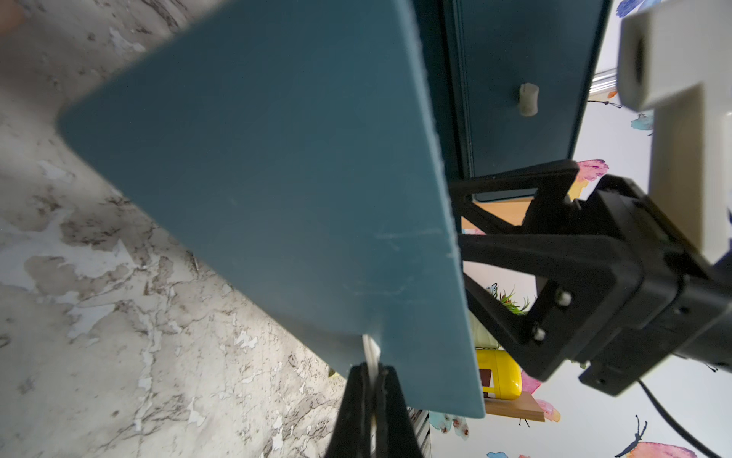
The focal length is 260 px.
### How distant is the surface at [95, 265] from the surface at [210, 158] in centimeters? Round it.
11 cm

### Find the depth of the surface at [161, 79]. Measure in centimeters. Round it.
4 cm

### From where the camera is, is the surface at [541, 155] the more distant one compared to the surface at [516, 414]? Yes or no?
No

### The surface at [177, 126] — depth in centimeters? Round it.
5 cm

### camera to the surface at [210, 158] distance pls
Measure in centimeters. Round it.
5 cm

